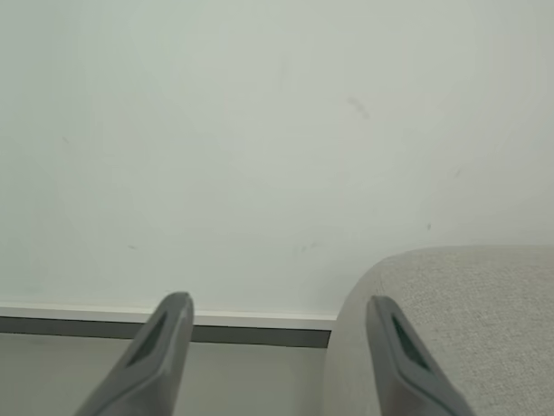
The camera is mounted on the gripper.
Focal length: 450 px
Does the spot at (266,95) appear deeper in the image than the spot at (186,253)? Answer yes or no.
No
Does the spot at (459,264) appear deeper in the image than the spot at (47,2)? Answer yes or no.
No
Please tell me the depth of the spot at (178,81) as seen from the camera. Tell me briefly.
It's roughly 25.5 inches from the lens.
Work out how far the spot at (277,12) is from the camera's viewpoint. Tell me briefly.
Approximately 24.0 inches.
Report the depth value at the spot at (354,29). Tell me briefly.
That's 24.1 inches.
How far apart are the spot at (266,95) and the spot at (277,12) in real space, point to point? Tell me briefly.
Estimated: 4.0 inches.
